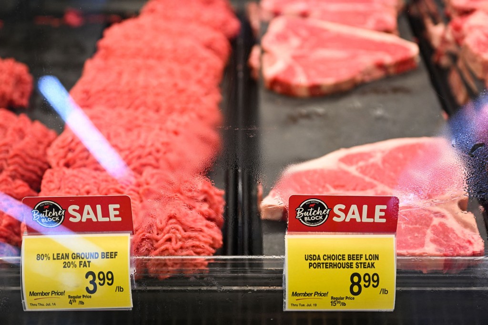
| object width the price tag holder at (x=341, y=254) | 9.6 cm |
| distance from camera to the red sale banner at (x=342, y=214) | 63.4 cm |
| the red sale banner at (x=342, y=214) major axis length | 8.9 cm |
